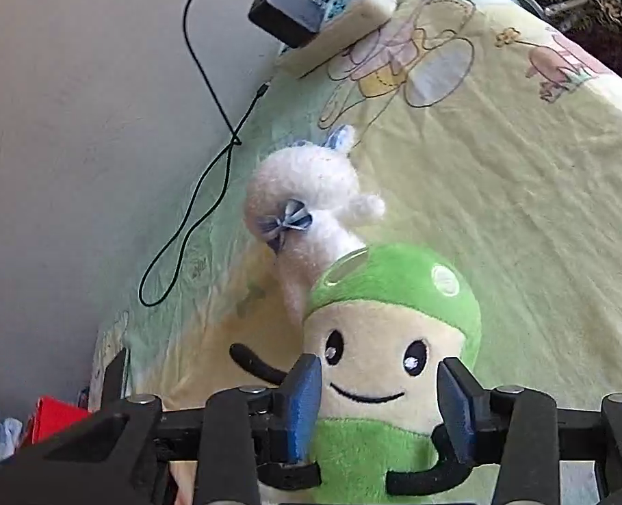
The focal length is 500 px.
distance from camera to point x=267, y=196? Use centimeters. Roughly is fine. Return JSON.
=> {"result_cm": 32}
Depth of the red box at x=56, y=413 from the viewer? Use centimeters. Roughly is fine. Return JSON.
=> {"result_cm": 39}
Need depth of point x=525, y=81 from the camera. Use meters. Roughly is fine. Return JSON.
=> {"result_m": 0.27}
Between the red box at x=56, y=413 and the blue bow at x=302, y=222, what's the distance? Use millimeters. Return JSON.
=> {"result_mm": 278}
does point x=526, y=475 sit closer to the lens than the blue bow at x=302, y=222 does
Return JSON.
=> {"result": true}
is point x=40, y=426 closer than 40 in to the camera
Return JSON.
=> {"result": true}
